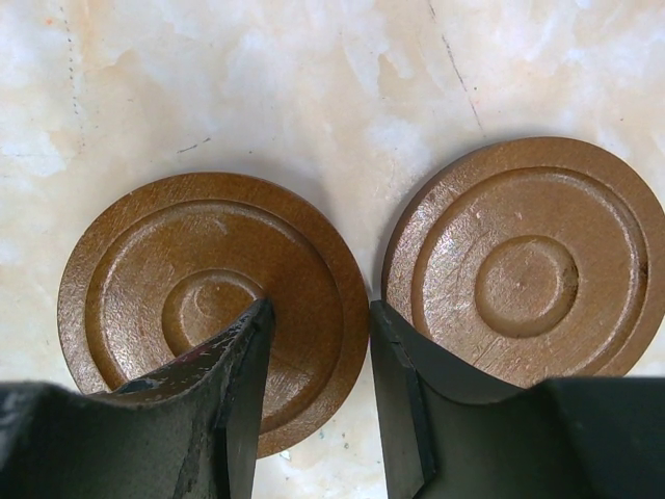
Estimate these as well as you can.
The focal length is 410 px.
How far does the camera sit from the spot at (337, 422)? approximately 16.7 cm
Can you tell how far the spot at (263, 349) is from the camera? approximately 11.8 cm
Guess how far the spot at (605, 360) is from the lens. approximately 15.7 cm
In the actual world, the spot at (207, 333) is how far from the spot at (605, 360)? approximately 15.3 cm
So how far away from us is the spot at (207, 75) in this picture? approximately 13.8 cm
